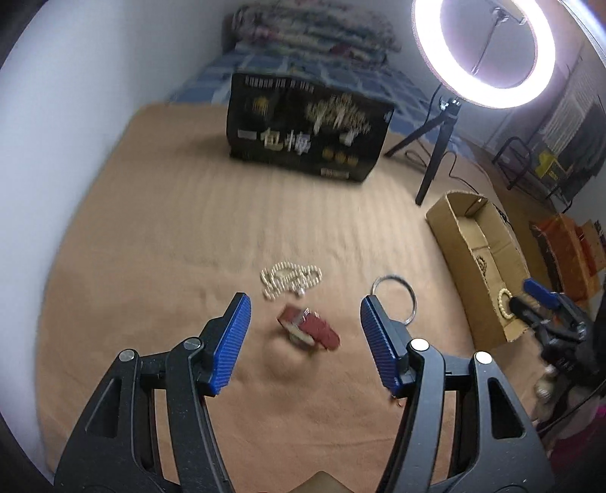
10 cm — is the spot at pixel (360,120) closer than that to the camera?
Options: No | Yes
No
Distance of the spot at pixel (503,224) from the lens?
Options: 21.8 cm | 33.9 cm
33.9 cm
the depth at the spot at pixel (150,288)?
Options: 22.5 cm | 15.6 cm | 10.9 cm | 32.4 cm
22.5 cm
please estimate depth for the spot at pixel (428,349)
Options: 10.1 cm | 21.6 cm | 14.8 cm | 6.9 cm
6.9 cm
